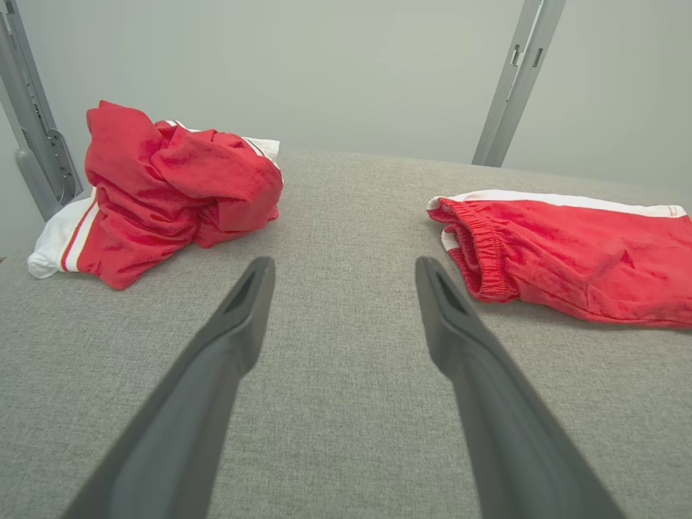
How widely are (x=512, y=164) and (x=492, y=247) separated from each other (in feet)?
2.21

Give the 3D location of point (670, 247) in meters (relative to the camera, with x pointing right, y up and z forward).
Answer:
(0.310, 0.011, 0.336)

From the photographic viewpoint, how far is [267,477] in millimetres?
187

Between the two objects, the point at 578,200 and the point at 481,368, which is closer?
the point at 481,368

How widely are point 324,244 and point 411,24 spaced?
0.57m

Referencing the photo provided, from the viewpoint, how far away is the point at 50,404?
0.20 metres

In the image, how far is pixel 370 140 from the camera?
0.80 m

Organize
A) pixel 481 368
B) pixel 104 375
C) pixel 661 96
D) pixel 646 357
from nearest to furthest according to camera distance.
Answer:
1. pixel 481 368
2. pixel 104 375
3. pixel 646 357
4. pixel 661 96

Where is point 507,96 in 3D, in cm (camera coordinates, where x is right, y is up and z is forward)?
(34.2, 34.7, 74.0)

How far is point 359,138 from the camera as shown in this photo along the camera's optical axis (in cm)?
79.3

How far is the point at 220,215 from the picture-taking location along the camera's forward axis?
26.4cm

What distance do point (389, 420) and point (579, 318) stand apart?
0.18 m

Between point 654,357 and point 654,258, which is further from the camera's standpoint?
point 654,258

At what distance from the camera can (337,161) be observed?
1.522ft

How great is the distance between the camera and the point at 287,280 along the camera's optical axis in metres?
0.28

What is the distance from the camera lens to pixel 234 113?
2.477 feet

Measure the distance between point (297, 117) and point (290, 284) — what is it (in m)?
0.59

